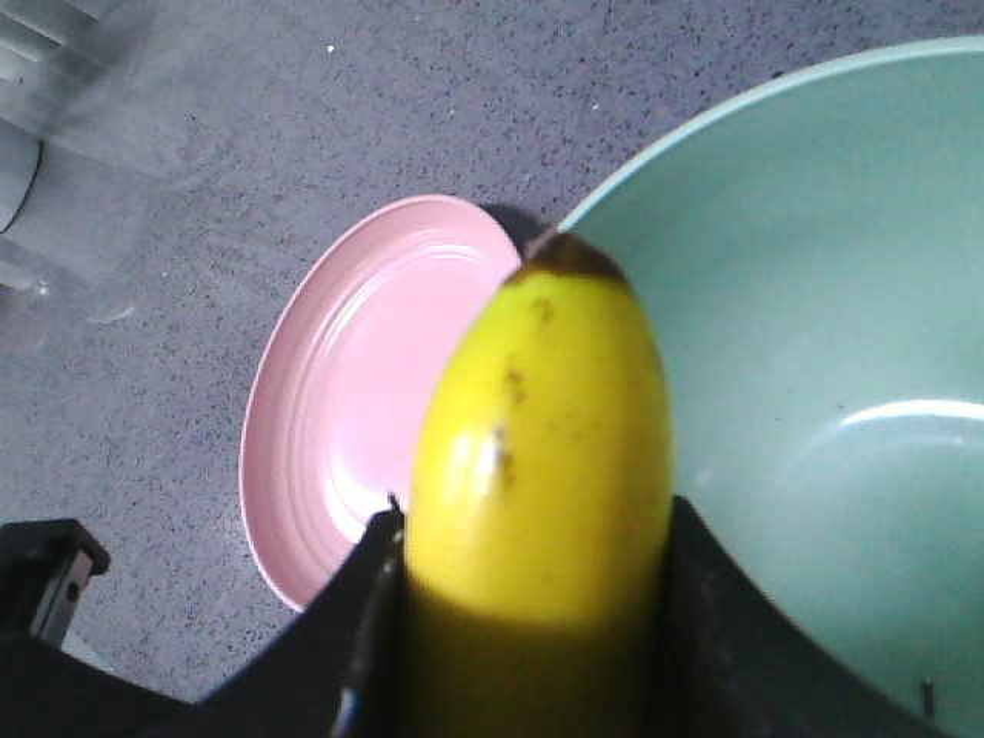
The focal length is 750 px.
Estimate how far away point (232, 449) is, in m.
0.455
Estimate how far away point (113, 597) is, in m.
0.494
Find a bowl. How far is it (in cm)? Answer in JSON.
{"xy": [797, 234], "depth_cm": 19.9}
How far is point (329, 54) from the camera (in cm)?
54.3
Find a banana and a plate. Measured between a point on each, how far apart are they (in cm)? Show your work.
Banana: pixel (538, 521), depth ~ 8.0 cm
Plate: pixel (366, 334), depth ~ 39.6 cm
Offset across the image ~ 7.9 cm
Depth offset = 39.6 - 8.0 = 31.6 cm
Distance = sqrt(offset across the image**2 + depth offset**2) = sqrt(7.9**2 + 31.6**2) = 32.6 cm
